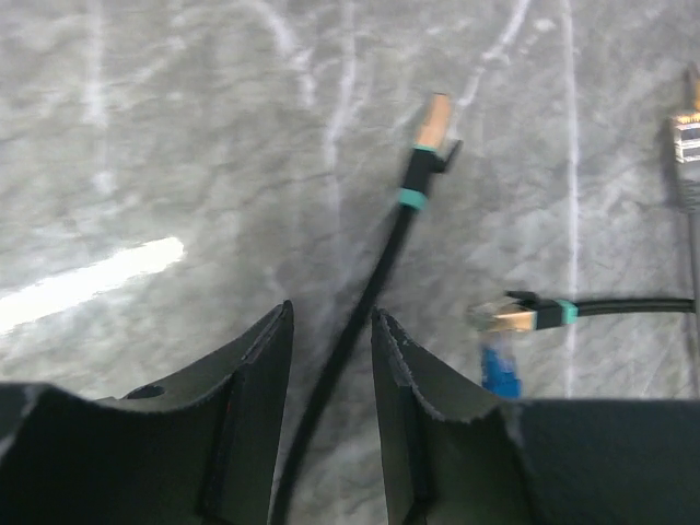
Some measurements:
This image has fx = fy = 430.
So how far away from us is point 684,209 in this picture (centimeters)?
19.7 centimeters

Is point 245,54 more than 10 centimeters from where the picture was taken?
yes

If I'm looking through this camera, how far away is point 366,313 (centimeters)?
15.8 centimeters

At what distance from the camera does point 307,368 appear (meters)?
0.156 meters

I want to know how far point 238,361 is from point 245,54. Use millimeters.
110 millimeters

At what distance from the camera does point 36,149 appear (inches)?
5.3 inches

